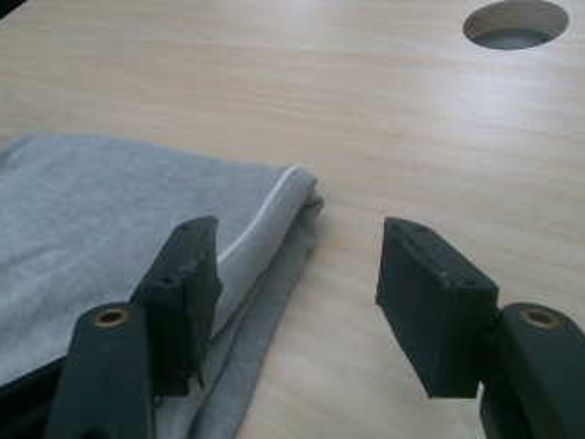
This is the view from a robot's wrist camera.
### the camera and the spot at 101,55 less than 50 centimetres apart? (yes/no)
Yes

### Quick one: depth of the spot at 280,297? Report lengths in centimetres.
16.0 centimetres

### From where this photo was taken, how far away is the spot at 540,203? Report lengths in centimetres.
16.3 centimetres

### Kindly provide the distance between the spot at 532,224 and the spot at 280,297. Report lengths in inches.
4.0 inches

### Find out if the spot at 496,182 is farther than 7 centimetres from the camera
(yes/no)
Yes

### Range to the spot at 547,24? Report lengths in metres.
0.237 metres

